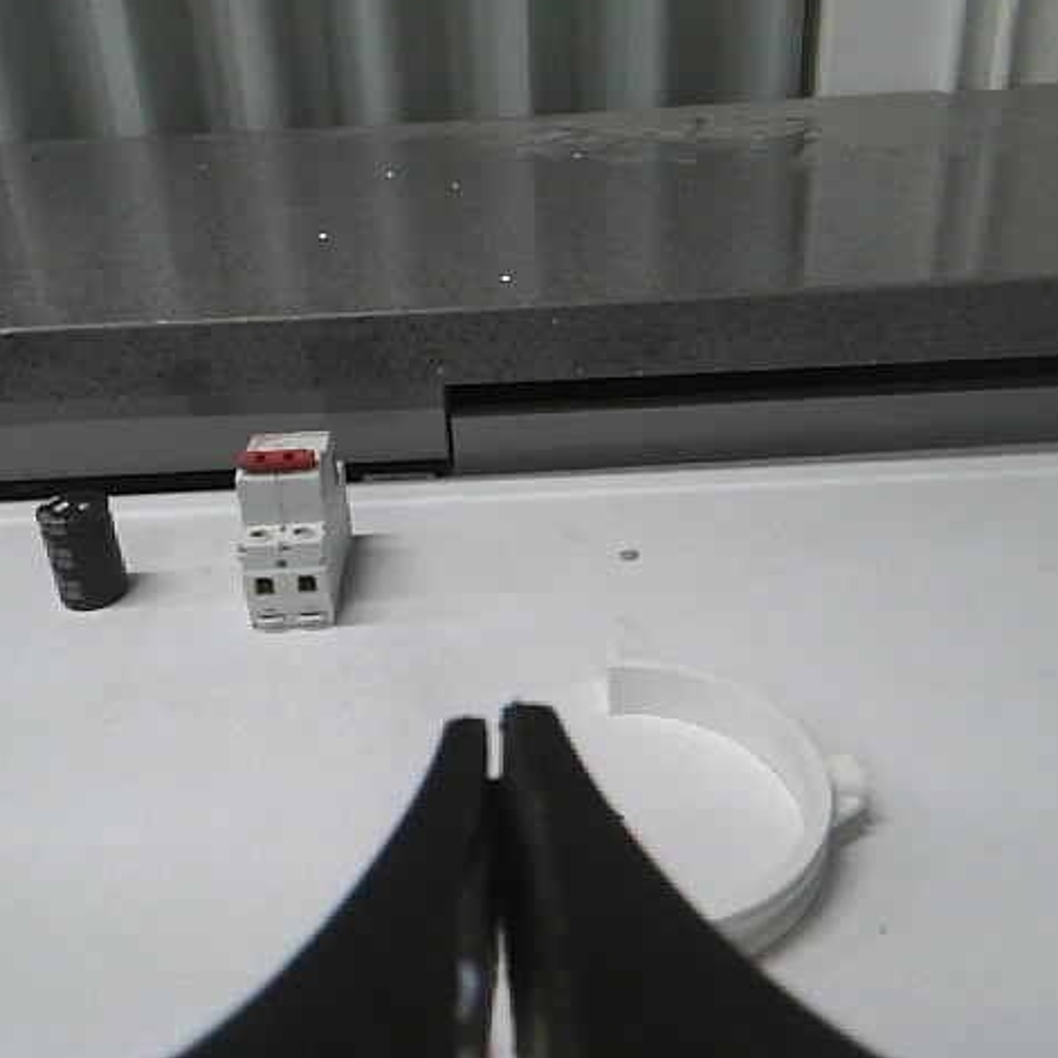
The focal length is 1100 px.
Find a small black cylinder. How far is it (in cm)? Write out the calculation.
Pixel: (77, 526)
Edge pixels: (68, 492), (97, 607)
Size in pixels = √((97 - 68)² + (607 - 492)²) = 119 px
Real size ≈ 5.3 cm
Depth = focal length · real size / size in pixels = 1100 · 5.3 / 119 = 49.0 cm
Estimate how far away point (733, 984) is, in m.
0.067
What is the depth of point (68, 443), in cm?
58.4
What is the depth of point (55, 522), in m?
0.472
